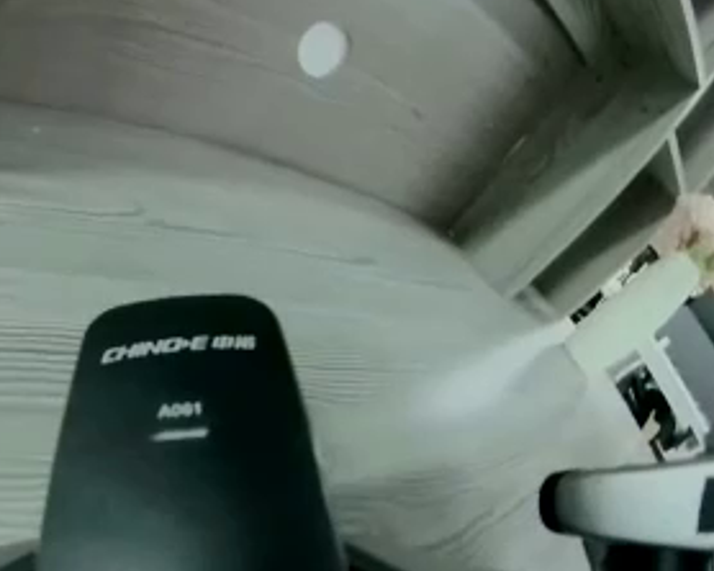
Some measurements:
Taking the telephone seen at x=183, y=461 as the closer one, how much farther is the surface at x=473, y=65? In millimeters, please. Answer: approx. 323 millimeters
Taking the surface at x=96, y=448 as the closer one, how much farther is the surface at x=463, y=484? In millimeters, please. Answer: approx. 134 millimeters
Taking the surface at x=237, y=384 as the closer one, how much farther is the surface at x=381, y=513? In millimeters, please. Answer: approx. 61 millimeters
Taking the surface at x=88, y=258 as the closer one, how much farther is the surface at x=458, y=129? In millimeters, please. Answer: approx. 308 millimeters
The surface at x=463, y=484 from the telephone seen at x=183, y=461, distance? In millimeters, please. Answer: approx. 177 millimeters
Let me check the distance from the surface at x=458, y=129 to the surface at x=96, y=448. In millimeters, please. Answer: approx. 474 millimeters
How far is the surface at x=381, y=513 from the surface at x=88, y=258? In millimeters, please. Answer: approx. 177 millimeters
